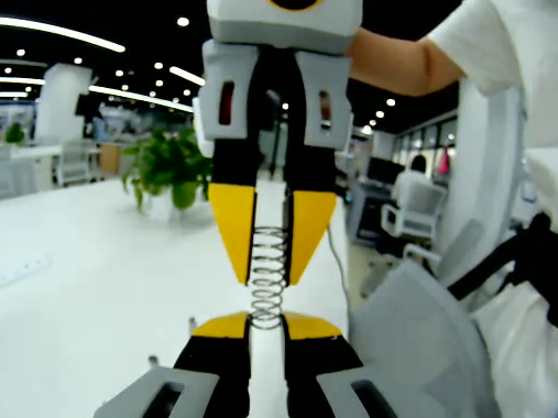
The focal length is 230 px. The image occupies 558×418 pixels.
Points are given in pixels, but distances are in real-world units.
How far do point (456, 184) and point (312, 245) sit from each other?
2815 mm

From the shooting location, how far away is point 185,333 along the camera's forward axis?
0.946 ft

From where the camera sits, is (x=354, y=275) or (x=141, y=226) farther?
(x=354, y=275)

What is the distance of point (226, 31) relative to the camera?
9.3cm

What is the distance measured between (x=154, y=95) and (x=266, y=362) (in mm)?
6311

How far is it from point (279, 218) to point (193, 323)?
0.712 m

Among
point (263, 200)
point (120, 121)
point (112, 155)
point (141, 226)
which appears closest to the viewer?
point (141, 226)

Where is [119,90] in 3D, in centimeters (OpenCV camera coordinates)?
(-391.4, -295.4, 425.8)

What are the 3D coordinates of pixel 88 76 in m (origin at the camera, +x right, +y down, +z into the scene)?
(-4.235, -3.011, 3.301)

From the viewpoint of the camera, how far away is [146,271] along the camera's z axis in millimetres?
408

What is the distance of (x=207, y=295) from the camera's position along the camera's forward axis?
15.42 inches

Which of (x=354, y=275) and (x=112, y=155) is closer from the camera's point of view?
(x=354, y=275)

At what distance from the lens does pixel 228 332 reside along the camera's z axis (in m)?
0.081

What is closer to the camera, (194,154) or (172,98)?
(194,154)

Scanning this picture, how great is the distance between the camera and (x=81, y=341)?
0.192m

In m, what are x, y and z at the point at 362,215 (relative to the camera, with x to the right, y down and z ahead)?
(1.045, 0.078, 2.791)

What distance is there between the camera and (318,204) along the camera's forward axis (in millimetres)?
107

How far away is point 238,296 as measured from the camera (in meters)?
0.413

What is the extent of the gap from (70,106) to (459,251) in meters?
6.394

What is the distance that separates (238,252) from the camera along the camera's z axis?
0.104 metres

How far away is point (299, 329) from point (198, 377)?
0.155ft

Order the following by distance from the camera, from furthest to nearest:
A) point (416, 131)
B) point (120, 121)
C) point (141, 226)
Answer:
point (416, 131), point (120, 121), point (141, 226)

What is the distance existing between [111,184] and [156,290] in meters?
0.899
